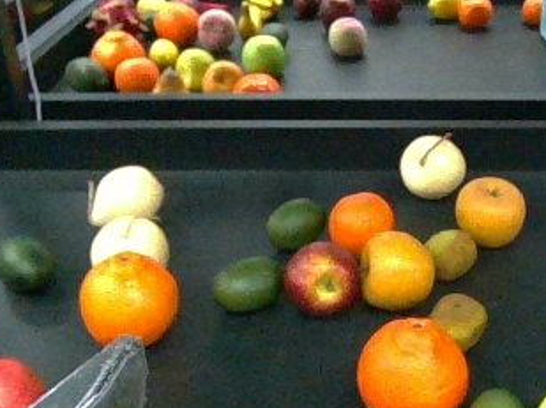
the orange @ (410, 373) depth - 0.59 m.
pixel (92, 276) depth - 0.73 m.
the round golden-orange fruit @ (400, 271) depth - 0.74 m.
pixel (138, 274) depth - 0.72 m.
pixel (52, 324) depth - 0.79 m.
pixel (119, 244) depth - 0.81 m.
